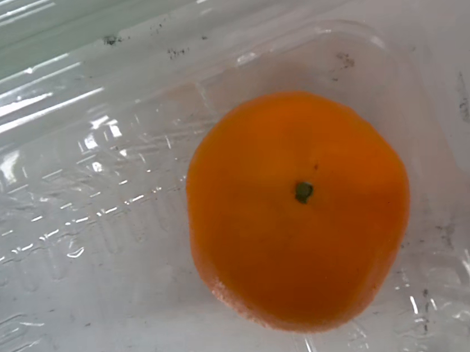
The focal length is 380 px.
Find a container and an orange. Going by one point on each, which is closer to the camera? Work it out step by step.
Container: at (7, 46), depth ≈ 16.6 cm
Orange: at (295, 182), depth ≈ 10.8 cm
Compare the depths: 10.8 < 16.6
Closer to the camera: orange
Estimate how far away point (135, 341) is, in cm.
15.7
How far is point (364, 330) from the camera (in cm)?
16.0
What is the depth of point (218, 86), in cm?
16.7
